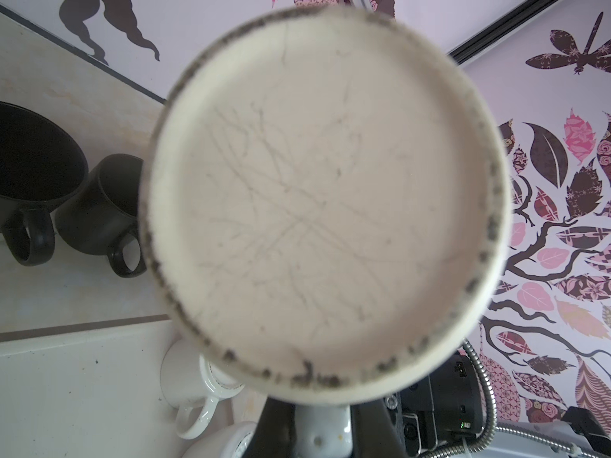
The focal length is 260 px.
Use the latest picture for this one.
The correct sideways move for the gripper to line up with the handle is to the left.
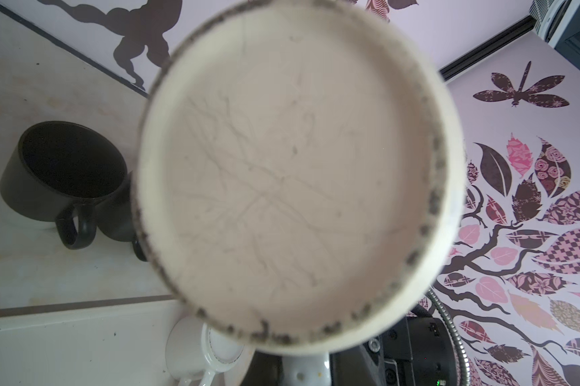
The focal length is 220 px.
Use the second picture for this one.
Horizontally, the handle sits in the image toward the left.
